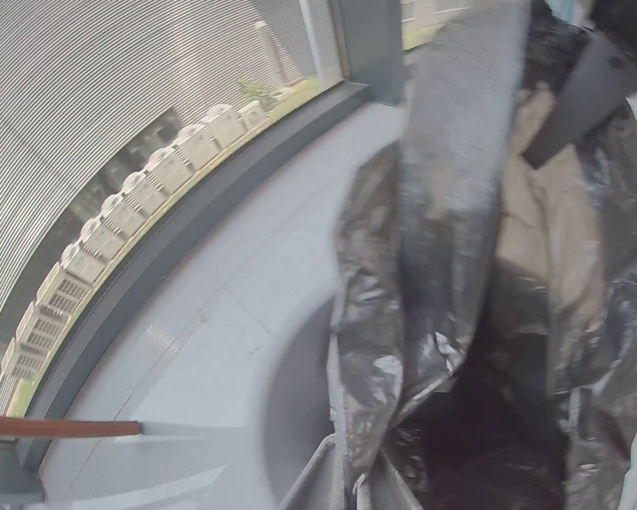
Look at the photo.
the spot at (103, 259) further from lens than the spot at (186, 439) yes
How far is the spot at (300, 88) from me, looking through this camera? Depth: 62.3 centimetres.
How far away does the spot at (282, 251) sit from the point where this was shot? Its depth is about 48.3 centimetres.
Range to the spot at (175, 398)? Looks like 37.5 centimetres.
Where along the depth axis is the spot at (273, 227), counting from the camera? Somewhere near 51.9 centimetres.
